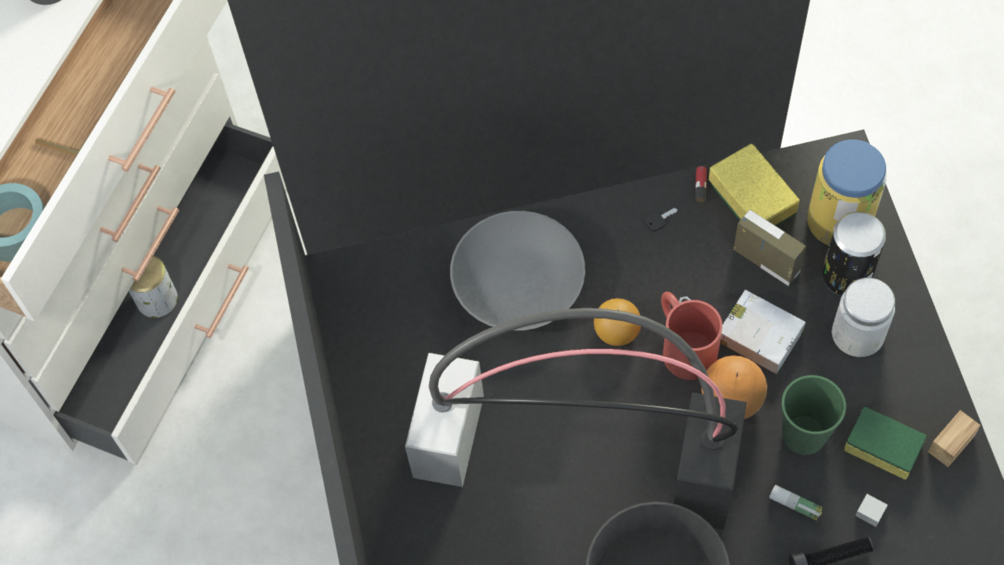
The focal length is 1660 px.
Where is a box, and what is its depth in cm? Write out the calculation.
Location: (769, 247)
Edge pixels: (737, 226), (800, 268)
Apparent span = sqrt((800 - 737)^2 + (268 - 226)^2) = 76 px
True span ≈ 9.9 cm
Distance = focal length * true span / apparent span = 1660 * 9.9 / 76 = 216.2 cm
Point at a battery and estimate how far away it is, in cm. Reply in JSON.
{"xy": [700, 184], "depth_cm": 228.6}
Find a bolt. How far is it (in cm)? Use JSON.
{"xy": [833, 553], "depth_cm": 202.9}
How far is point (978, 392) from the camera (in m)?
2.84
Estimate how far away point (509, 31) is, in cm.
238.0
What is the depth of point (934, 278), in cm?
294.7
